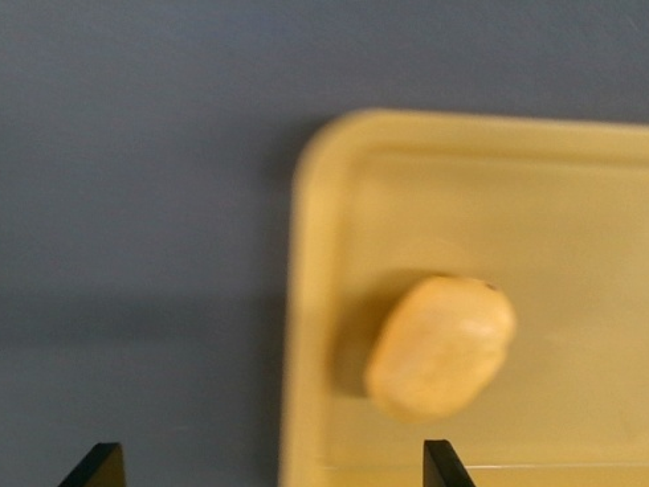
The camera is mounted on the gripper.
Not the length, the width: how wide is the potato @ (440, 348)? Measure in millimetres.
~63 millimetres
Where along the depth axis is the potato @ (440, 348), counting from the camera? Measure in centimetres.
~26.0 centimetres
